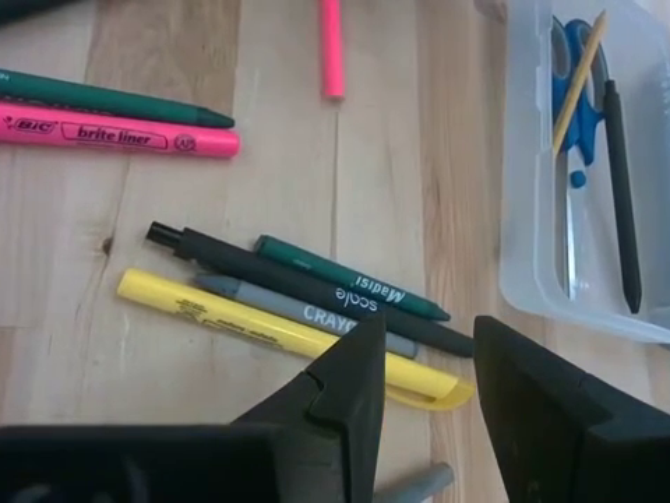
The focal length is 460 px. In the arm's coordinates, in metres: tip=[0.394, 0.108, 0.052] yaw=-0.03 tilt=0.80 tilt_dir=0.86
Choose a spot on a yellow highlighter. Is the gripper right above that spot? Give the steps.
Yellow highlighter: at (261, 331)
Spot straight below the gripper: (315, 342)
Error right in the picture ≈ -0.023 m
Error up in the picture ≈ 0.002 m
Picture right, in the arm's axes = (cos(yaw), sin(yaw)) = (cos(-0.03), sin(-0.03)) = (1.000, -0.030)
Picture up, in the arm's axes = (-sin(yaw), cos(yaw)) = (0.030, 1.000)
Move = error right * picture right + error up * picture up = -0.023 * (1.000, -0.030) + 0.002 * (0.030, 1.000) = (-0.023, 0.003) m
New position = tip + move = (0.394, 0.108) + (-0.023, 0.003) = (0.371, 0.111) m
Distance to move = sqrt((-0.023)^2 + 0.003^2) = 0.023 m
Lined up (within 0.02 m)? 0.023 >= 0.02, so no
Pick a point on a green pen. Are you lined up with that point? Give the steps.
Green pen: at (80, 95)
Spot straight below the gripper: (315, 342)
Error right in the picture ≈ -0.082 m
Error up in the picture ≈ 0.070 m
Picture right, in the arm's axes = (cos(yaw), sin(yaw)) = (cos(-0.03), sin(-0.03)) = (1.000, -0.030)
Picture up, in the arm's axes = (-sin(yaw), cos(yaw)) = (0.030, 1.000)
Move = error right * picture right + error up * picture up = -0.082 * (1.000, -0.030) + 0.070 * (0.030, 1.000) = (-0.080, 0.072) m
New position = tip + move = (0.394, 0.108) + (-0.080, 0.072) = (0.314, 0.180) m
Distance to move = sqrt((-0.080)^2 + 0.072^2) = 0.108 m
Lined up (within 0.02 m)? 0.108 >= 0.02, so no
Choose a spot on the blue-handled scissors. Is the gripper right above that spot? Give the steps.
Blue-handled scissors: at (582, 106)
Spot straight below the gripper: (315, 342)
Error right in the picture ≈ 0.163 m
Error up in the picture ≈ 0.143 m
Picture right, in the arm's axes = (cos(yaw), sin(yaw)) = (cos(-0.03), sin(-0.03)) = (1.000, -0.030)
Picture up, in the arm's axes = (-sin(yaw), cos(yaw)) = (0.030, 1.000)
Move = error right * picture right + error up * picture up = 0.163 * (1.000, -0.030) + 0.143 * (0.030, 1.000) = (0.167, 0.138) m
New position = tip + move = (0.394, 0.108) + (0.167, 0.138) = (0.561, 0.246) m
Distance to move = sqrt(0.167^2 + 0.138^2) = 0.217 m
Lined up (within 0.02 m)? 0.217 >= 0.02, so no
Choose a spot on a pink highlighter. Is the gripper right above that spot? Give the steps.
Pink highlighter: at (87, 133)
Spot straight below the gripper: (315, 342)
Error right in the picture ≈ -0.079 m
Error up in the picture ≈ 0.059 m
Picture right, in the arm's axes = (cos(yaw), sin(yaw)) = (cos(-0.03), sin(-0.03)) = (1.000, -0.030)
Picture up, in the arm's axes = (-sin(yaw), cos(yaw)) = (0.030, 1.000)
Move = error right * picture right + error up * picture up = -0.079 * (1.000, -0.030) + 0.059 * (0.030, 1.000) = (-0.077, 0.061) m
New position = tip + move = (0.394, 0.108) + (-0.077, 0.061) = (0.317, 0.169) m
Distance to move = sqrt((-0.077)^2 + 0.061^2) = 0.098 m
Lined up (within 0.02 m)? 0.098 >= 0.02, so no
